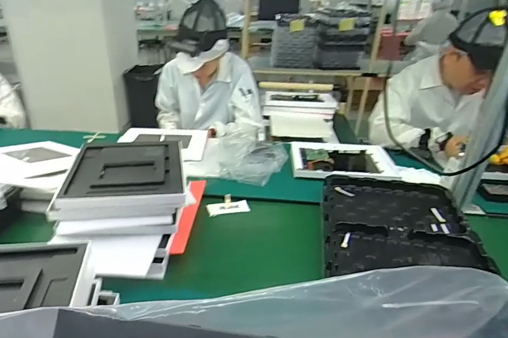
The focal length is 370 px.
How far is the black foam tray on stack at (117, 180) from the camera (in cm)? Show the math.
Opposite edges: (50, 204), (185, 196)
Actual size ≈ 31.1 cm
Size in pixels = sqrt((185 - 50)^2 + (204 - 196)^2) = 135 px
Depth = focal length * actual size / size in pixels = 370 * 31.1 / 135 = 85.2 cm
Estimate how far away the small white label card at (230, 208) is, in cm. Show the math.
Opposite edges: (206, 210), (248, 204)
Actual size ≈ 11.4 cm
Size in pixels = sqrt((248 - 206)^2 + (210 - 204)^2) = 42 px
Depth = focal length * actual size / size in pixels = 370 * 11.4 / 42 = 100.4 cm
